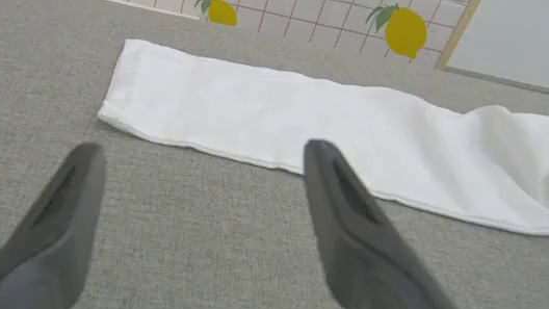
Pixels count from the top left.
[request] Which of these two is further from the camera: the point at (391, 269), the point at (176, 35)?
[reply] The farther one is the point at (176, 35).
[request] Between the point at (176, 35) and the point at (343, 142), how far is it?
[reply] Around 151 millimeters.
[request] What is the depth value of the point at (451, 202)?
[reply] Estimated at 276 millimeters.
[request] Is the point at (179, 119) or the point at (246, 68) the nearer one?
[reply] The point at (179, 119).
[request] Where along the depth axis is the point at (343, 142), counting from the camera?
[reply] Around 290 millimeters.
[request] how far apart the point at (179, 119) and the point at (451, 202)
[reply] I get 146 millimeters.
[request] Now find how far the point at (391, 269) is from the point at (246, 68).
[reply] Straight line: 268 millimeters.
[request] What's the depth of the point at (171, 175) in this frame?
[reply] Its depth is about 233 millimeters.
